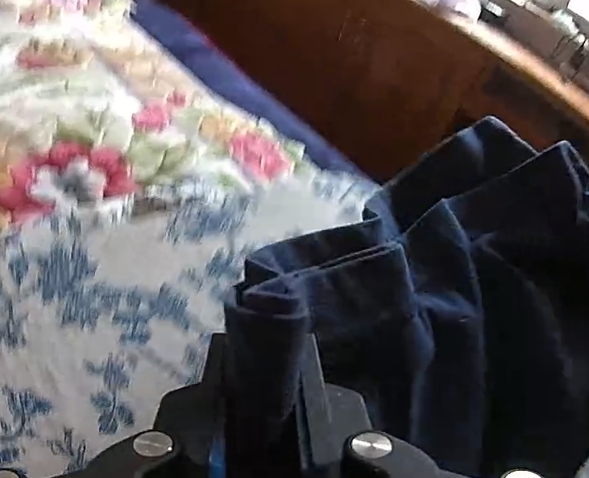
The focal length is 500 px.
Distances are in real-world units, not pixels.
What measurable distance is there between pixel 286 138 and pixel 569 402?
2.502 feet

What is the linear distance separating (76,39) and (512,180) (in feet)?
3.186

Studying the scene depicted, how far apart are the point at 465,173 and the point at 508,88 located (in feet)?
3.484

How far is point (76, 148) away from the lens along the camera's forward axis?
0.653m

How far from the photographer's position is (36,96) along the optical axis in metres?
0.717

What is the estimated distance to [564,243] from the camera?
176mm

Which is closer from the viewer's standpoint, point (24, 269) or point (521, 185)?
point (521, 185)

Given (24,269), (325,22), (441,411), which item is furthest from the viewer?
(325,22)

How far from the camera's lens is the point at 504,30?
4.422ft

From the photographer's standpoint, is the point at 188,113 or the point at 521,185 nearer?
the point at 521,185

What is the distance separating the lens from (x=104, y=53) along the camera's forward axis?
0.884m

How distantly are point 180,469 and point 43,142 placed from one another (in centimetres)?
68.0

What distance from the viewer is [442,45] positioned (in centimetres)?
116.1

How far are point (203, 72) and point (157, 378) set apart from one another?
34.32 inches

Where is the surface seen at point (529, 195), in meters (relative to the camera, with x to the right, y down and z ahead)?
(0.094, -0.017, 0.183)

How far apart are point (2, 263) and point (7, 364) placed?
0.057 metres

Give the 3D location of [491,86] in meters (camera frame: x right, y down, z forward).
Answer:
(0.486, -0.370, 1.120)

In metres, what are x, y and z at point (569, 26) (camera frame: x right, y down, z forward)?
(0.852, -0.643, 1.262)

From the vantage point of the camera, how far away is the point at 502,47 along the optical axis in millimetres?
1146

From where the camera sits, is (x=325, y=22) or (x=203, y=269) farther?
(x=325, y=22)

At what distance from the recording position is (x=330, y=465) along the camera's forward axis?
7.6cm

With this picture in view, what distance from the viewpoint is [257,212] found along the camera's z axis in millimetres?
305

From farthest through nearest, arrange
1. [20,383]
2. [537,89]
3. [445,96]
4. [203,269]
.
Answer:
[445,96] → [537,89] → [203,269] → [20,383]
